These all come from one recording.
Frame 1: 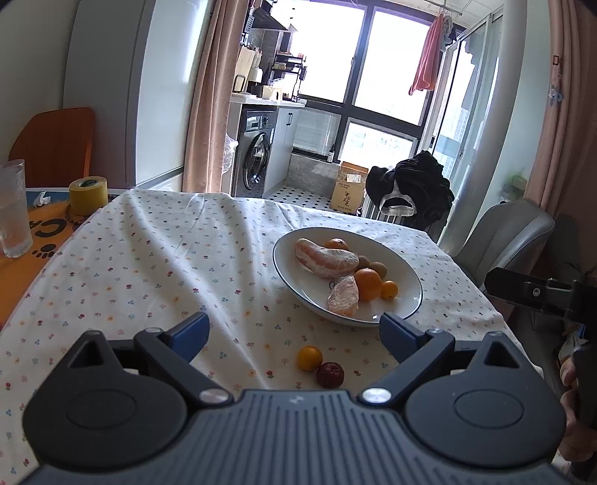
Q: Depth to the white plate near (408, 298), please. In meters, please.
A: 0.347
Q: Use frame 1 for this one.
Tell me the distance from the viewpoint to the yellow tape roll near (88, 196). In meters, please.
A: 0.388
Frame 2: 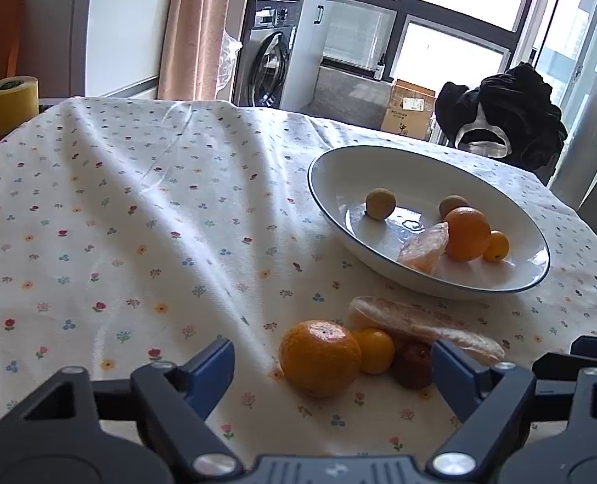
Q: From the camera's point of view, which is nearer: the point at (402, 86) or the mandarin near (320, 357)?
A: mandarin near (320, 357)
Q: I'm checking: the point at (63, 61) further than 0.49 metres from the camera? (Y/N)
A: Y
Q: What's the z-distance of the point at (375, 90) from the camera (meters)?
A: 2.729
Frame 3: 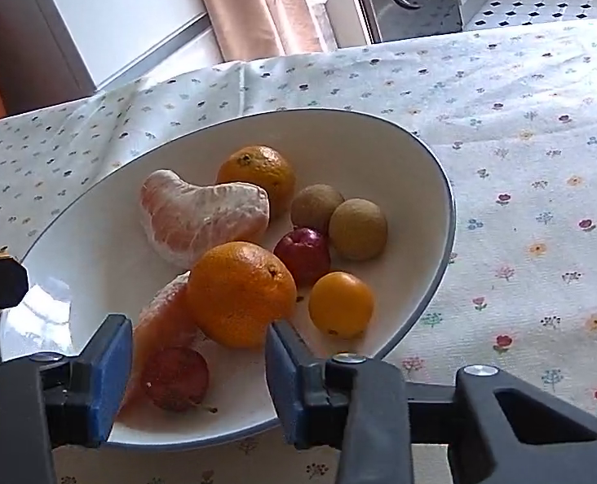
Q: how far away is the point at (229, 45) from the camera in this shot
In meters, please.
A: 1.243
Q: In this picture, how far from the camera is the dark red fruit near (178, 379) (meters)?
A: 0.221
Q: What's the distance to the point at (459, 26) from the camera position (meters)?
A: 2.033
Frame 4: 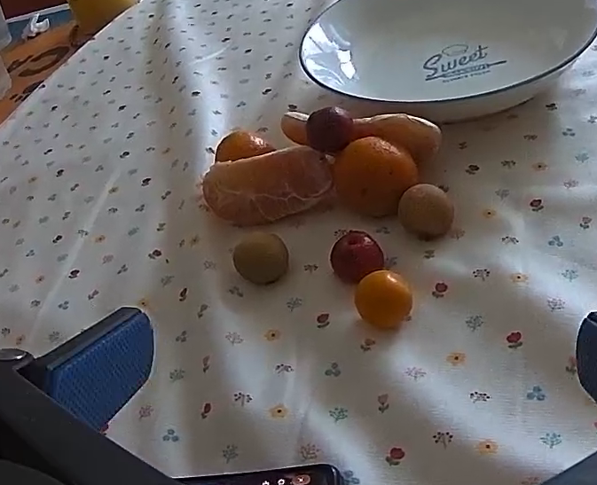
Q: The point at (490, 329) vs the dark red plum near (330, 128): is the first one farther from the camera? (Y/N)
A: N
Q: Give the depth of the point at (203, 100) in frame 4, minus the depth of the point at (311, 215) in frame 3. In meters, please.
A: 0.210
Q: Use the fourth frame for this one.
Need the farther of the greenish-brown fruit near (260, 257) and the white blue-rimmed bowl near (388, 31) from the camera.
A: white blue-rimmed bowl
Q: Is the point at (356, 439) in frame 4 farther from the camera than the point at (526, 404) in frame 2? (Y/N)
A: Y
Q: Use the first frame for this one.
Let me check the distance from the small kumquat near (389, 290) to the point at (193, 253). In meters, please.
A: 0.274
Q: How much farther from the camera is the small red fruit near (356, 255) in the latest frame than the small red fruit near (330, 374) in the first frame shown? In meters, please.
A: 0.082
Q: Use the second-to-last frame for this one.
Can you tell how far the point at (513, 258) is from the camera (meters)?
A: 0.250
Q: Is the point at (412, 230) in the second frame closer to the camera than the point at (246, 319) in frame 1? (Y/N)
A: N
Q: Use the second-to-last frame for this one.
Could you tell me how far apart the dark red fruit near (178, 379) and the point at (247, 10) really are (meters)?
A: 1.141
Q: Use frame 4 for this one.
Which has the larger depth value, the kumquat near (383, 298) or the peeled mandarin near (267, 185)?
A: peeled mandarin
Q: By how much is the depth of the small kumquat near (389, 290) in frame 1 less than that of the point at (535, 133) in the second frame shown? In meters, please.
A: 0.723
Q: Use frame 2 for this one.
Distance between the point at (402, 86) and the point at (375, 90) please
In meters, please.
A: 0.421
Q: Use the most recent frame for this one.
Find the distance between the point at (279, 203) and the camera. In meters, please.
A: 0.360
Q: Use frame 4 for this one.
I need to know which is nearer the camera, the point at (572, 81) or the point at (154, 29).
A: point at (572, 81)
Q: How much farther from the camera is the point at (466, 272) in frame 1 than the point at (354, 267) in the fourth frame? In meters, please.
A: 0.855
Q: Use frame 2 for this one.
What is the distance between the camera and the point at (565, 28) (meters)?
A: 1.615
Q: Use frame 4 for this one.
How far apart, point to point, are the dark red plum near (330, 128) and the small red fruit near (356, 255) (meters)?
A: 0.071
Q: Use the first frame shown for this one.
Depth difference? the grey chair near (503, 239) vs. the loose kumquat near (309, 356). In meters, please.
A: 0.738
